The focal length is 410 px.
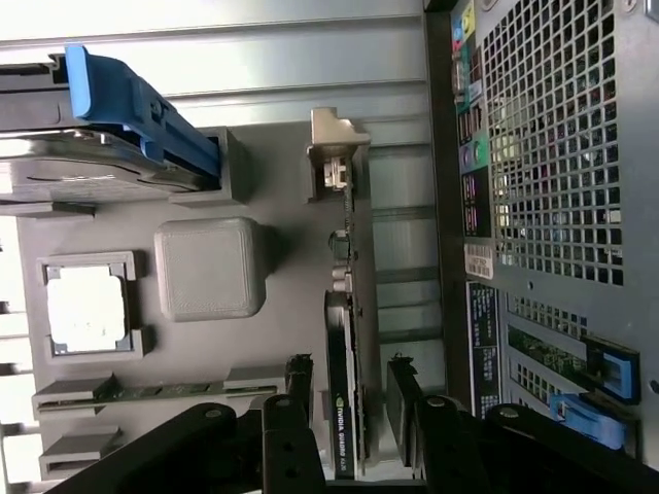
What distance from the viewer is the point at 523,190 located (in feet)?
0.57

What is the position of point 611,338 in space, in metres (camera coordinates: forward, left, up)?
(0.127, -0.090, -0.027)

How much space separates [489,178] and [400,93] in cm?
8.8

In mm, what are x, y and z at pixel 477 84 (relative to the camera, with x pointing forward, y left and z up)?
(209, -77, 87)

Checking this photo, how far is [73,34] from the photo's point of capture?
248mm

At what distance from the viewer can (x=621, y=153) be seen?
0.12 m

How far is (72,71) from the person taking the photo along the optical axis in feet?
0.30

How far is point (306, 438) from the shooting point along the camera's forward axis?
8.6 centimetres

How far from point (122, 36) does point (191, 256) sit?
21.3 centimetres

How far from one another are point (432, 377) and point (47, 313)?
0.24 meters

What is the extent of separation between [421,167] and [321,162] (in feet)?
0.31

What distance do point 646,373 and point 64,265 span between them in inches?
10.88

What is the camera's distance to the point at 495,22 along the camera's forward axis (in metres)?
0.18

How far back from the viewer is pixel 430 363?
0.866 feet

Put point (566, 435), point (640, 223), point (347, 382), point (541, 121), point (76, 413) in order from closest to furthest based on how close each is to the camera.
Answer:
point (566, 435) → point (640, 223) → point (541, 121) → point (347, 382) → point (76, 413)

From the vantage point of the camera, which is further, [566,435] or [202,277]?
[202,277]

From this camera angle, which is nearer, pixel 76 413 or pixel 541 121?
pixel 541 121

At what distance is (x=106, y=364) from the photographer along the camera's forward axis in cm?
25.0

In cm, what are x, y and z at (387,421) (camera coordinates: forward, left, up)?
(26.5, -3.9, -11.1)

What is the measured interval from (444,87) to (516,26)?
0.07m

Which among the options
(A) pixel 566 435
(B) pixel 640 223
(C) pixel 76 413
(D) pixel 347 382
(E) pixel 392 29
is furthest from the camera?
(E) pixel 392 29

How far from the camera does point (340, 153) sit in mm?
159

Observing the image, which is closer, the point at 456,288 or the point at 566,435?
the point at 566,435
